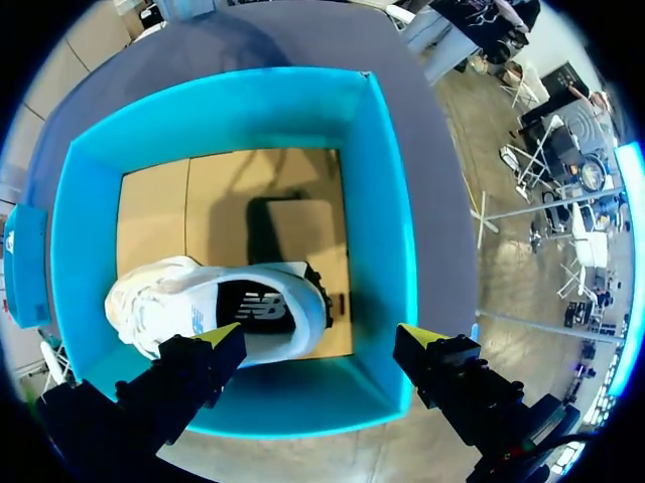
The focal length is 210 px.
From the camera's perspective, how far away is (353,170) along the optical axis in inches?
8.93

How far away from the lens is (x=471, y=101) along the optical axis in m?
1.37

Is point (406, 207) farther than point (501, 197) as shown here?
No

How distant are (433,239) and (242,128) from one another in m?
0.30

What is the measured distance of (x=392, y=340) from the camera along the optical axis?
15.2 centimetres

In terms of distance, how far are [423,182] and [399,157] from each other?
0.637 feet

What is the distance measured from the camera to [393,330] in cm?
15.1

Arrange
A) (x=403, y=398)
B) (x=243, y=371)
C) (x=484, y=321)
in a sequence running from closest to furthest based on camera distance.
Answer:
1. (x=403, y=398)
2. (x=243, y=371)
3. (x=484, y=321)

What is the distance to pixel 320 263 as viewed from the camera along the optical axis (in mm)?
261

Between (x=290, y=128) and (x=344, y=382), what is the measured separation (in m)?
0.29

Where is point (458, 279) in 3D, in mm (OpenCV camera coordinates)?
(225, 55, 295)

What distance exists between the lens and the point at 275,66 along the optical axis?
279 mm

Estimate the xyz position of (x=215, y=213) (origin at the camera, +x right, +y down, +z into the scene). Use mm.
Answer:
(-135, -41, 247)

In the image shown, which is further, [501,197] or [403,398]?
[501,197]

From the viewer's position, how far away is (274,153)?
0.26m

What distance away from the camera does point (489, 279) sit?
1.22m

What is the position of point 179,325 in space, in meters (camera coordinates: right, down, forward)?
(-0.114, 0.065, 0.137)

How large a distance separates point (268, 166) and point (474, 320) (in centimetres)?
42.4

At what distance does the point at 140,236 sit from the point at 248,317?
0.21 m

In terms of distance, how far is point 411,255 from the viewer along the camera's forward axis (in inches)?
5.23

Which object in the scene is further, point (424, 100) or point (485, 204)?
point (485, 204)

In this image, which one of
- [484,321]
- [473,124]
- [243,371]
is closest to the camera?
[243,371]
